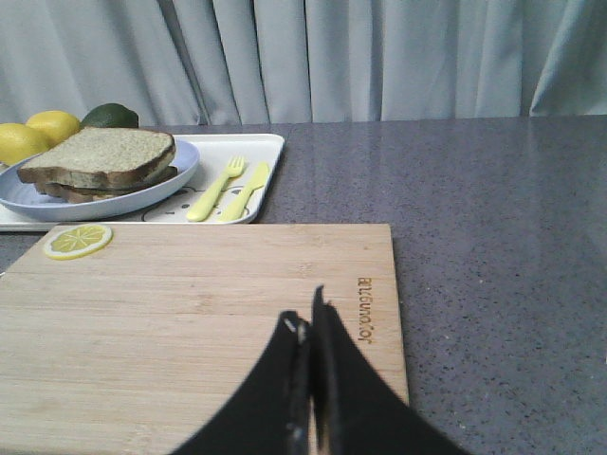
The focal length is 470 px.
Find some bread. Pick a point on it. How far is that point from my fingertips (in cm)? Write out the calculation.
Where the fingertips would meet: at (312, 344), depth ≈ 11.7 cm
Bread: at (100, 158), depth ≈ 50.1 cm
Forward = object depth - fingertip depth = 50.1 - 11.7 = 38.4 cm
Right of the fingertips ≈ -21.7 cm
Down from the fingertips ≈ -9.4 cm
Straight-line distance = sqrt(forward^2 + right^2 + down^2) = sqrt(38.4^2 + (-21.7)^2 + (-9.4)^2) = 45.1 cm
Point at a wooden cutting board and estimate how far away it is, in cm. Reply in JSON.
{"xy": [131, 338], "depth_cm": 32.1}
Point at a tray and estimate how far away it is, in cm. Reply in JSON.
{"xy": [215, 147], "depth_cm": 68.4}
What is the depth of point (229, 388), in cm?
27.9
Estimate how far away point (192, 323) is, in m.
0.330
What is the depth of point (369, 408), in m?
0.072
